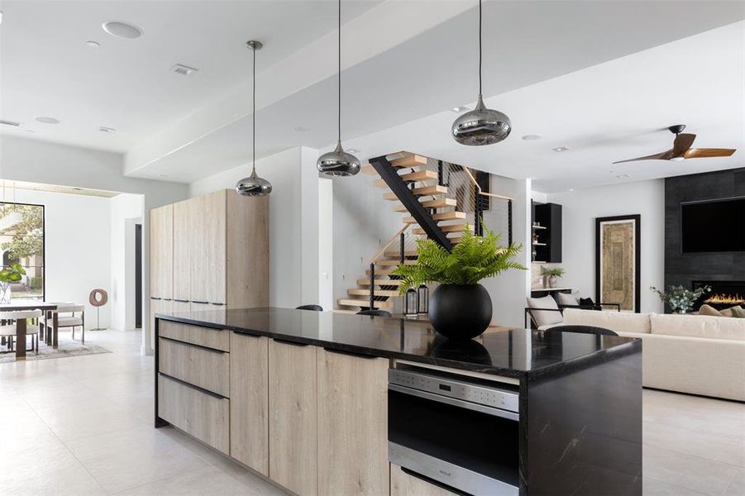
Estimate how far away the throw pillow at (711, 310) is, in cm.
511.3
